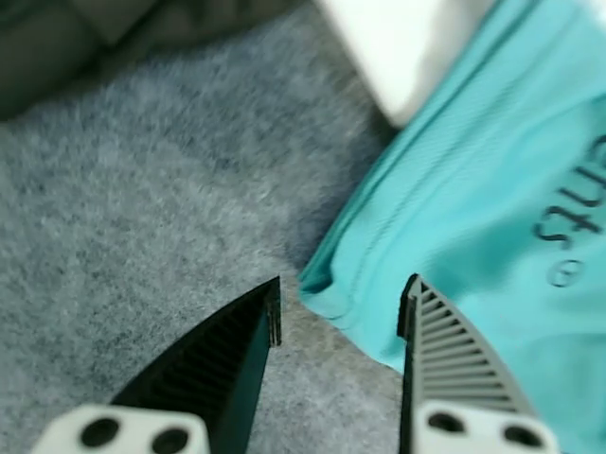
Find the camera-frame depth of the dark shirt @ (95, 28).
14.0 cm.

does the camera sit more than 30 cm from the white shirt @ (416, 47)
No.

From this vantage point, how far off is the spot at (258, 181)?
15.9 cm.

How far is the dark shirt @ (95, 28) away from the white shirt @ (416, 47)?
10.8 cm.

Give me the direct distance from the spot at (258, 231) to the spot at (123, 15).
8.5 cm.

